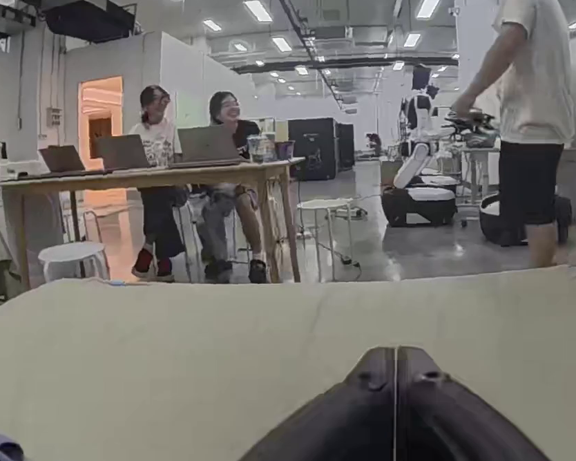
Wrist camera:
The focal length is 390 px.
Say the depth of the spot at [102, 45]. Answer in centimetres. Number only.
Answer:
639.4
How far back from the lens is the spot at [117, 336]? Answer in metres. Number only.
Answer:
0.737
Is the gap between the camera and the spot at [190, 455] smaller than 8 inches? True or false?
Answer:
False
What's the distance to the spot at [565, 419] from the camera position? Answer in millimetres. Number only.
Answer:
356
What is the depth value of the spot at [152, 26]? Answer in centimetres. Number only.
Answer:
686.9
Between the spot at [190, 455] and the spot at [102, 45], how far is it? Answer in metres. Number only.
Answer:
7.750
